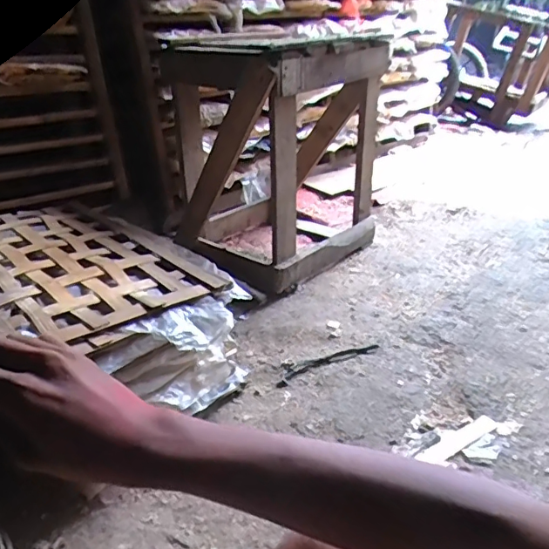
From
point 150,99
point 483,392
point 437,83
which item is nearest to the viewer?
point 483,392

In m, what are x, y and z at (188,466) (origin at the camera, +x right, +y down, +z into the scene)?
(-0.057, 0.128, 0.340)

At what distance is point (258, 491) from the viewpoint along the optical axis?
342 millimetres

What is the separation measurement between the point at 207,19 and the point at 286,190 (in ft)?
2.393

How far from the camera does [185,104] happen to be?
4.434 ft

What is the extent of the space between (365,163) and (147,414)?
49.57 inches

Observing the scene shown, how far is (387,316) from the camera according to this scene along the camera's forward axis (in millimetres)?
1228

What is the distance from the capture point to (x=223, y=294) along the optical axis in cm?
87.1

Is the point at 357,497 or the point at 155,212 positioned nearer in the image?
the point at 357,497

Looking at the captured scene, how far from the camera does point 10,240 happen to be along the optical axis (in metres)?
0.943

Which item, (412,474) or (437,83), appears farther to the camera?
(437,83)

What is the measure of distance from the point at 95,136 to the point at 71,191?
192mm

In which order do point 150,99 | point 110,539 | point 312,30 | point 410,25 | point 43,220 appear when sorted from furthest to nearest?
point 410,25 > point 312,30 > point 150,99 > point 43,220 > point 110,539

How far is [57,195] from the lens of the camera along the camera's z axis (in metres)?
1.567

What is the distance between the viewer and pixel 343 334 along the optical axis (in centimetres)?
115.8

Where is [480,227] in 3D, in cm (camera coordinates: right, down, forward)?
(67.4, -15.3, 166.6)

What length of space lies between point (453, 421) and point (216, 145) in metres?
0.827

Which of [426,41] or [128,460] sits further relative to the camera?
[426,41]

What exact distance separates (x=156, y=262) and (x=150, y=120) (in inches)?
35.14

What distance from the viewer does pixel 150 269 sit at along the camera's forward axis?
2.893ft

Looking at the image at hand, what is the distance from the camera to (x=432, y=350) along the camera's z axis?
1079 mm

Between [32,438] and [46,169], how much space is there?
4.575 feet

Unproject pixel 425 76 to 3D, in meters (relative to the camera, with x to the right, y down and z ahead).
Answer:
(0.768, -1.008, 2.588)
